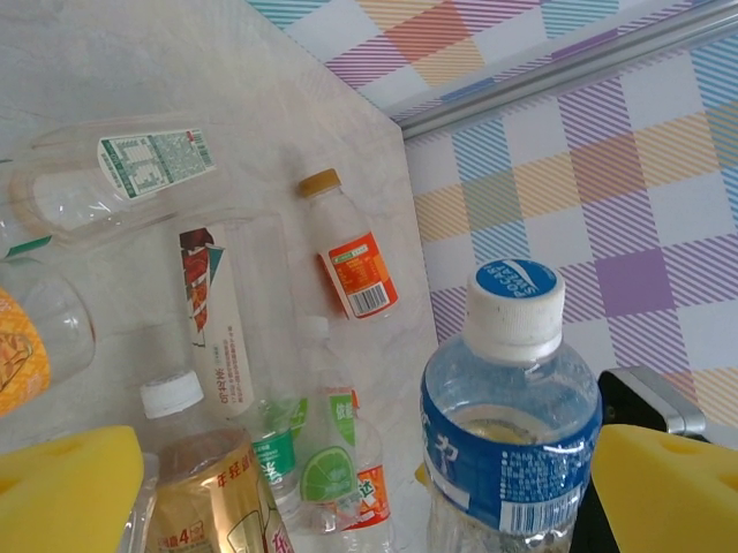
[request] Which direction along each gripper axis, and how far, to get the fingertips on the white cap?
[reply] right 48 millimeters, up 0 millimeters, forward 57 millimeters
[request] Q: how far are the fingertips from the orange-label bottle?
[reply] 353 millimeters
